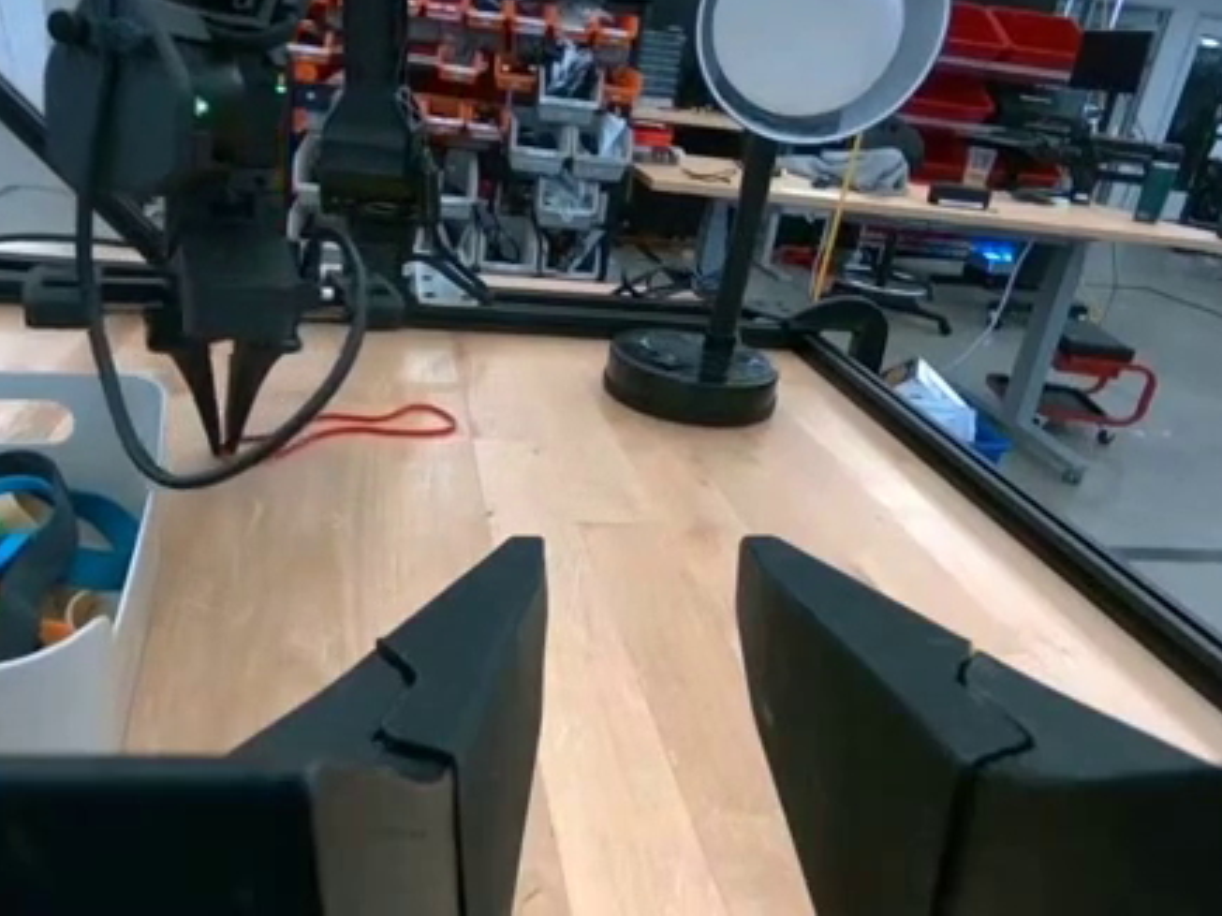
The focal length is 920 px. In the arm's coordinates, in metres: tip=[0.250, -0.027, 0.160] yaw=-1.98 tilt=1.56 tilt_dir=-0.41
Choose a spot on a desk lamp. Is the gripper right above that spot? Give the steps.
Desk lamp: pixel (821, 18)
Spot straight below the gripper: below the image
Offset right in the image ≈ 0.117 m
Offset up in the image ≈ 0.405 m
Image right, in the arm's axes = (cos(yaw), sin(yaw)) = (cos(-1.98), sin(-1.98)) = (-0.398, -0.917)
Image up, in the arm's axes = (-sin(yaw), cos(yaw)) = (0.917, -0.398)
Move = offset right · image right + offset up · image up = 0.117 · (-0.398, -0.917) + 0.405 · (0.917, -0.398) = (0.325, -0.268) m
Target = tip + move = (0.250, -0.027) + (0.325, -0.268) = (0.575, -0.295) m
Length of the move = √(0.325² + (-0.268)²) = 0.421 m
Lined up (within 0.02 m)? 0.421 ≥ 0.02, so no
